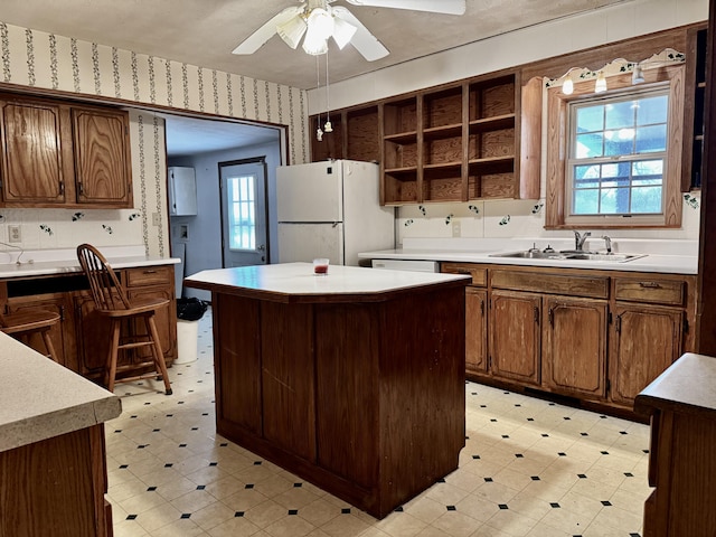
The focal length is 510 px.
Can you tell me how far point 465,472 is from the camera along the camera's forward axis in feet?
7.83

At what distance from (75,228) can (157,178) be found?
82 cm

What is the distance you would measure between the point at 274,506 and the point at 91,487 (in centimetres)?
138

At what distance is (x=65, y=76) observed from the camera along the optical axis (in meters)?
3.52

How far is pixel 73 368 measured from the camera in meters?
3.51

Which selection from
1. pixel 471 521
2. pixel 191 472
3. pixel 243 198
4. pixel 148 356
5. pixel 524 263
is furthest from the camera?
pixel 243 198

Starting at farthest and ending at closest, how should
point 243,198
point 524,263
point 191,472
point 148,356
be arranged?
1. point 243,198
2. point 148,356
3. point 524,263
4. point 191,472

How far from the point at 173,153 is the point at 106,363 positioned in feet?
14.9

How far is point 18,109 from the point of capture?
338 cm

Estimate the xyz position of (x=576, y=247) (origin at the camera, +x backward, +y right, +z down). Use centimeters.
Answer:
(-350, 151, -14)

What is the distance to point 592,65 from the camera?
3.23 metres

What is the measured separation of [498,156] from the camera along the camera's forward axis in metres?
3.97

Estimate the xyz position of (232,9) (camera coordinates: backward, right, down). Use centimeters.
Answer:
(-309, -77, -158)

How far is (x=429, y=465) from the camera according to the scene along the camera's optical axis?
225cm

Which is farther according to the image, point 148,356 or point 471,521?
point 148,356

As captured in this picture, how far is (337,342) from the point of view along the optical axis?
212 centimetres

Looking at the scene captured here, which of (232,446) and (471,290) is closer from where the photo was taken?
(232,446)

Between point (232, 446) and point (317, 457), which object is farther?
point (232, 446)

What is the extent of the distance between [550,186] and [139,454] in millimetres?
3195

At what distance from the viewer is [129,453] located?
264cm

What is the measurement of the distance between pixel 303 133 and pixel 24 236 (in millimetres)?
2600

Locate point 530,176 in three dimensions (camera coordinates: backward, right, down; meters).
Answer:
(-3.71, 1.27, -0.68)

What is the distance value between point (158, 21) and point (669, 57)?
10.6 feet
